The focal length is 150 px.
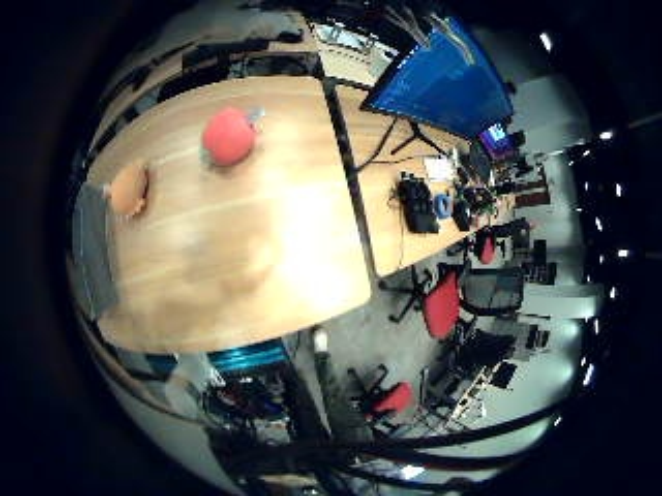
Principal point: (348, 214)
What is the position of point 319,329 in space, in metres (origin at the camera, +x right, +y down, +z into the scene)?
(-0.180, 0.749, 0.999)

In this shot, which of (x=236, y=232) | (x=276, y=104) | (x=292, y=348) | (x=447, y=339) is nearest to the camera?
(x=236, y=232)

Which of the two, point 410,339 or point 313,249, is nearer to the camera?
point 313,249

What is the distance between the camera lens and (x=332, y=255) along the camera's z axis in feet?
1.235

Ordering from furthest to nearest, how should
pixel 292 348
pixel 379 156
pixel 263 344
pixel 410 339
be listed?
pixel 410 339
pixel 292 348
pixel 379 156
pixel 263 344

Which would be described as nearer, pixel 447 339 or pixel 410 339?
pixel 410 339

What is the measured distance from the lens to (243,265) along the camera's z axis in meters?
0.293

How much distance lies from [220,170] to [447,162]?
1012 millimetres

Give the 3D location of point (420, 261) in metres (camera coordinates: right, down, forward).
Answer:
(0.814, 0.368, 1.529)

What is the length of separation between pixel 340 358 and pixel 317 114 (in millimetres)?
1616

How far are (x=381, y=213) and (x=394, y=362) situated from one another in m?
1.772

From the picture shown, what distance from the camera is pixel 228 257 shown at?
28.2 cm

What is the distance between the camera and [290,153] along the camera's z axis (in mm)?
357

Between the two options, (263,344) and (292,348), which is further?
(292,348)

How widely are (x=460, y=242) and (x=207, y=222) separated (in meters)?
2.401

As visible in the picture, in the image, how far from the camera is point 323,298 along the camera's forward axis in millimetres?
355

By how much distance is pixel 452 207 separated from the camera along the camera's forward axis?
2.306 feet

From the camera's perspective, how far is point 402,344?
4.441ft

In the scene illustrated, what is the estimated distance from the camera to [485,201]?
70.5cm

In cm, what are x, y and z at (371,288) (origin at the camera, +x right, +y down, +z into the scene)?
(22.7, 51.9, 125.3)

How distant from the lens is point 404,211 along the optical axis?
0.548 m

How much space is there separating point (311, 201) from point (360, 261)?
7.90 inches

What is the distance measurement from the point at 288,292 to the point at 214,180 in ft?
1.013
